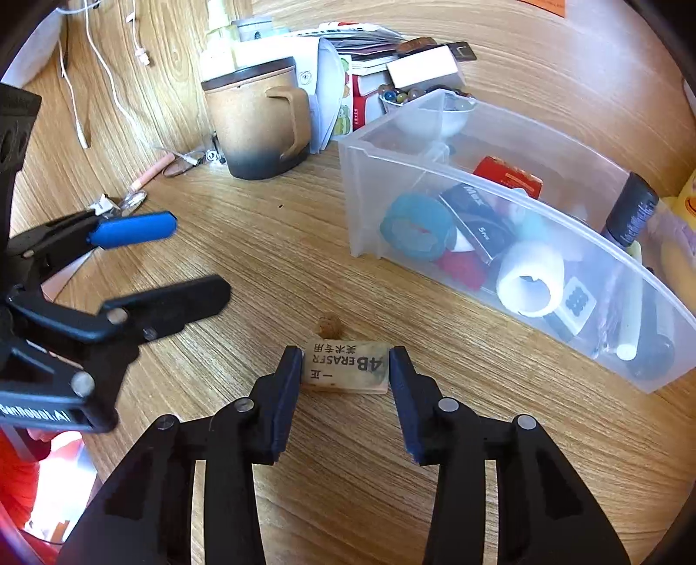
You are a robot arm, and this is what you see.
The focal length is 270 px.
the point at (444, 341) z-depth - 0.133 metres
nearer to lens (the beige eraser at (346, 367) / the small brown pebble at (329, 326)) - the beige eraser
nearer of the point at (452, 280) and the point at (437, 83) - the point at (452, 280)
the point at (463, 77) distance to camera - 0.216 metres
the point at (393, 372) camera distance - 0.107 metres
